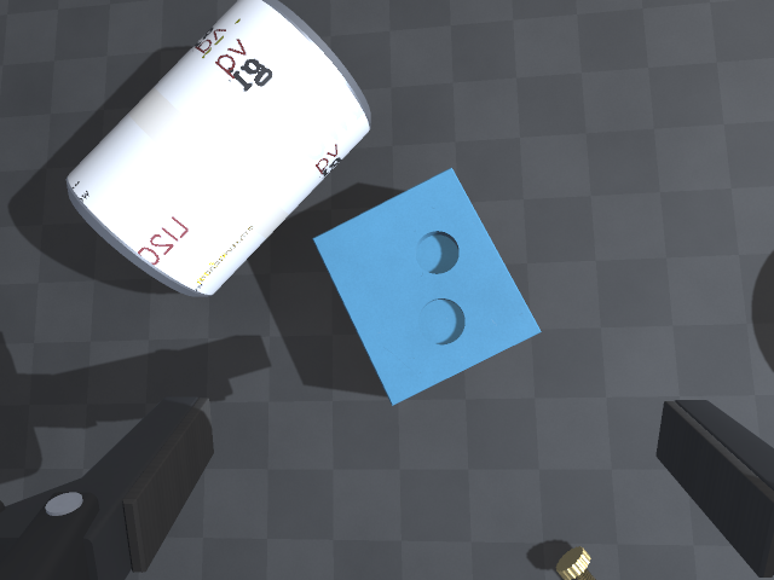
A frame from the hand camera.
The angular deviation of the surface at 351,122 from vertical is 13°.
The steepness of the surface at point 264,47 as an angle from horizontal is 5°.
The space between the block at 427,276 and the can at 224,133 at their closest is 1.9 centimetres.
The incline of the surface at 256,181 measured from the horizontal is 55°.
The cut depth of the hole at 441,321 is 0.3 centimetres.
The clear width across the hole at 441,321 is 1.8 centimetres.
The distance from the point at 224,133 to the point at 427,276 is 9.3 centimetres.
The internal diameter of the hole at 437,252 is 1.7 centimetres.
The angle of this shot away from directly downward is 10°.
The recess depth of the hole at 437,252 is 0.7 centimetres.
